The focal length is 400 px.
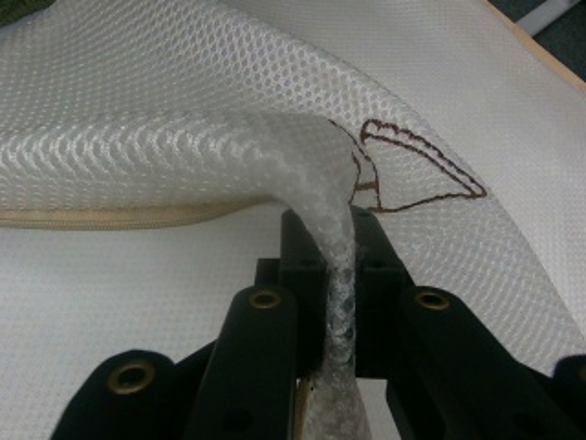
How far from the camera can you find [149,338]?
18.2cm

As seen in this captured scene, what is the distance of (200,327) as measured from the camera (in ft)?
0.612

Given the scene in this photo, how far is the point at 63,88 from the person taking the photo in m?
0.204

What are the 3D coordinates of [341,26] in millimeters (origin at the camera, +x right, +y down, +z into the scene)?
(33, -133, 273)

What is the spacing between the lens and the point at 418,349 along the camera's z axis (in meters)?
0.064

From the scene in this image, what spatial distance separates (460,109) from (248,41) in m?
0.158

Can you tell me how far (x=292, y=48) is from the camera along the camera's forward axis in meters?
0.169

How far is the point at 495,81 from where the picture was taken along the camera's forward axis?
277mm

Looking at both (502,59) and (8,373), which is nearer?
(8,373)

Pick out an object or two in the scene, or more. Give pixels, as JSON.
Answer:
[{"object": "mesh bag", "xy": [174, 120]}]

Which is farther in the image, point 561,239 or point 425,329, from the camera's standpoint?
point 561,239

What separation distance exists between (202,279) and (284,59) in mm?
108

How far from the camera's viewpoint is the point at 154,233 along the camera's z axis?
19.7cm

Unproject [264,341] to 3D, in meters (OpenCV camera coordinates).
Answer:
(-0.005, 0.019, 0.063)

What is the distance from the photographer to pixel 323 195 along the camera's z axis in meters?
0.092

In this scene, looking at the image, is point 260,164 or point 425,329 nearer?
point 425,329

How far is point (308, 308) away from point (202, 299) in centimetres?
12.2
